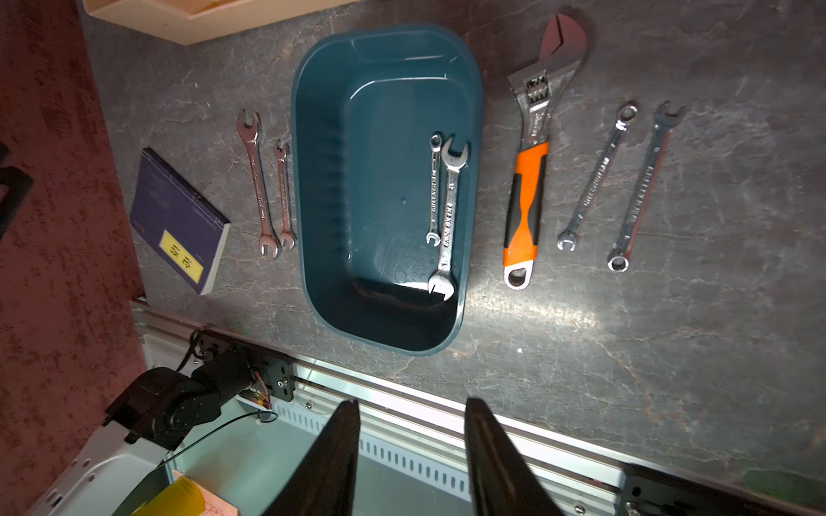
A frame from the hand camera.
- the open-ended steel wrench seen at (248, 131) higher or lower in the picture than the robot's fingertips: Higher.
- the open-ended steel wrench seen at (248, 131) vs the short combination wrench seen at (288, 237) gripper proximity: The short combination wrench.
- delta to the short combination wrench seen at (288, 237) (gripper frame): Left 6.3 inches / down 2.5 inches / forward 11.2 inches.
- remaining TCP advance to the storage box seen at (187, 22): 12.2 inches.
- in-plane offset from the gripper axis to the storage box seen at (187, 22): Left 9.3 inches / up 6.1 inches.
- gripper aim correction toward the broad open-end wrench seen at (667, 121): Right 7.3 inches / up 2.9 inches.
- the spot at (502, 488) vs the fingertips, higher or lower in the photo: Lower.
